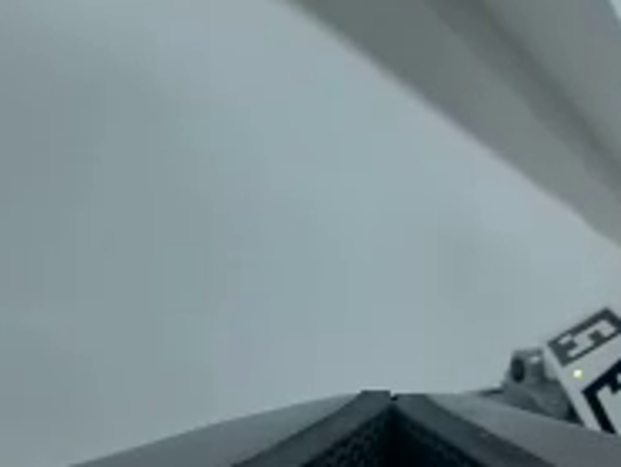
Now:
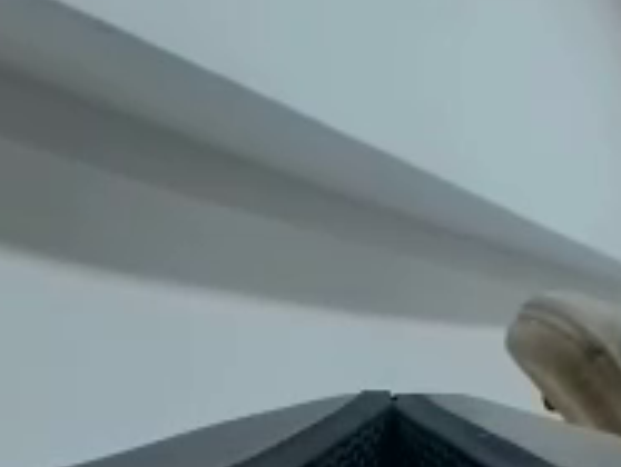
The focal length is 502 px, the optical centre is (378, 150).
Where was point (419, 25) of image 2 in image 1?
out of view
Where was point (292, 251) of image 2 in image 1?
[424, 34]
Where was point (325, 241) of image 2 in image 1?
[454, 39]
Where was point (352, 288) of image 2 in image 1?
[467, 101]
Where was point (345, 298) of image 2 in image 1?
[459, 108]
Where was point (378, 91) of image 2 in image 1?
out of view
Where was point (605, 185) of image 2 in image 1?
out of view
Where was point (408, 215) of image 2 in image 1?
[528, 47]
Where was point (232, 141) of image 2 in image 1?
out of view
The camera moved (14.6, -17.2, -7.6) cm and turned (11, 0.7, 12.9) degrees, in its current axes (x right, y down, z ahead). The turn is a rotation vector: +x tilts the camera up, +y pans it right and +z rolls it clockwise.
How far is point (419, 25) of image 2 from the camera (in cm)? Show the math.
Match in image 1: out of view, so can't triangulate
Depth by eye ≈ 70.8 cm
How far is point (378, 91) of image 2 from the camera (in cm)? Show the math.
Match in image 1: out of view, so can't triangulate
Depth by eye ≈ 60.3 cm
